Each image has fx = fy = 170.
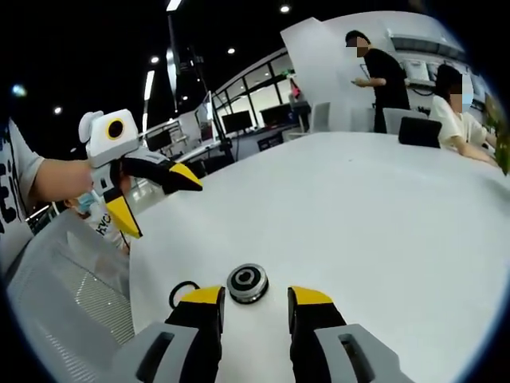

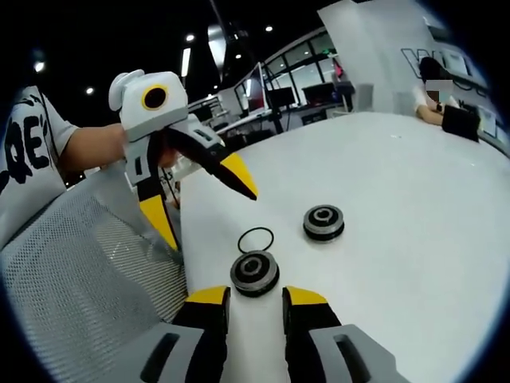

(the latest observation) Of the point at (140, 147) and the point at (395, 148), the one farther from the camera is the point at (395, 148).
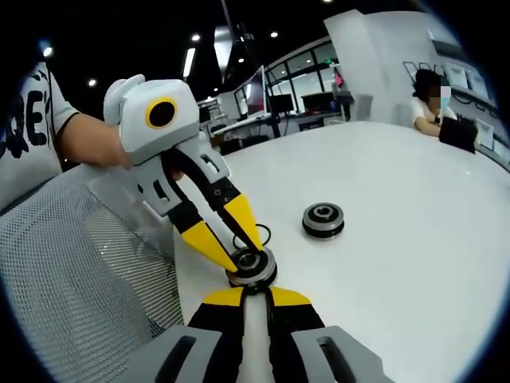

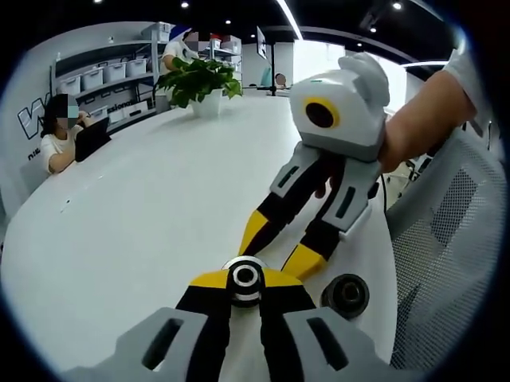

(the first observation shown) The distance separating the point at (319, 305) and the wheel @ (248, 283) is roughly 92 mm.
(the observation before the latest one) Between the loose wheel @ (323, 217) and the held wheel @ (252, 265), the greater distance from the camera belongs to the loose wheel.
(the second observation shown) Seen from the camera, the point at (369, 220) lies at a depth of 158 mm.
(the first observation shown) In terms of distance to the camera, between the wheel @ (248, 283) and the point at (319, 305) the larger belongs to the wheel @ (248, 283).
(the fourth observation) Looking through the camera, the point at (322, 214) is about 119 mm away.
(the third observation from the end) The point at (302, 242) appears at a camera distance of 170 mm.
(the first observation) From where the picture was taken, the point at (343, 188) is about 306 mm away.
